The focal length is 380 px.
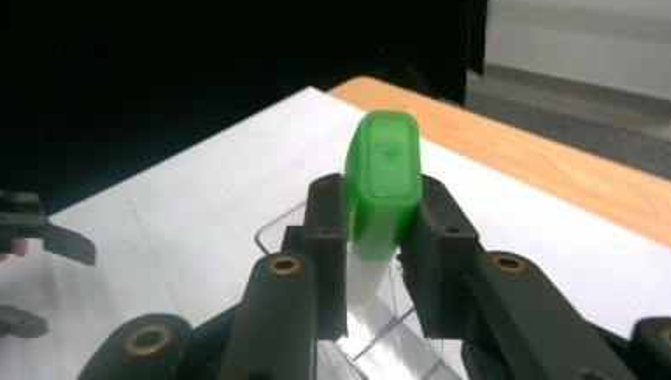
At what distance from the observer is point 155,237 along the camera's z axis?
38.8cm

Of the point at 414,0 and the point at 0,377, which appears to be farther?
the point at 414,0

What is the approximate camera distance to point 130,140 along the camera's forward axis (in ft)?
2.460

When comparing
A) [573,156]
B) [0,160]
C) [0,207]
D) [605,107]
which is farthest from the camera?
[605,107]

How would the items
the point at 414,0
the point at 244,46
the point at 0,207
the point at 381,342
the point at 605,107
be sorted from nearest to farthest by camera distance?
the point at 381,342 < the point at 0,207 < the point at 244,46 < the point at 414,0 < the point at 605,107

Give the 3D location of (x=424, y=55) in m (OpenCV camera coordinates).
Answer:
(0.262, -0.396, 1.105)

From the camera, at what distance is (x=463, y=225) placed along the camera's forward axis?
7.9 centimetres

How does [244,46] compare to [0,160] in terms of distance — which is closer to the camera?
[0,160]

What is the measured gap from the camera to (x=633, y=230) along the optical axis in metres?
0.304

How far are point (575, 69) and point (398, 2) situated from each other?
84.0 cm

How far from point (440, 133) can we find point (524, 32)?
1.333 meters

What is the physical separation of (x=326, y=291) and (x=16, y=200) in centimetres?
31.4

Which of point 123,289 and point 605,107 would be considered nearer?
point 123,289

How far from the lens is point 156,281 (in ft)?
1.125

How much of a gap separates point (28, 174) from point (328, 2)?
0.720 metres

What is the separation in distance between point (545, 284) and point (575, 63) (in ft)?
5.504

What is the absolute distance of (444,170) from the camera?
0.379 m

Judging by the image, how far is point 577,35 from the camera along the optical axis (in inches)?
53.35

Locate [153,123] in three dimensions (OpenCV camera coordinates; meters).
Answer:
(-0.367, -0.134, 0.766)

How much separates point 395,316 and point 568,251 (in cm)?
13.8

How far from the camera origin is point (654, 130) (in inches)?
48.33

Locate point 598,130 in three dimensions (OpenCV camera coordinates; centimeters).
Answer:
(90.0, -20.4, 128.2)

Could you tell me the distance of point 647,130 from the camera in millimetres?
1234
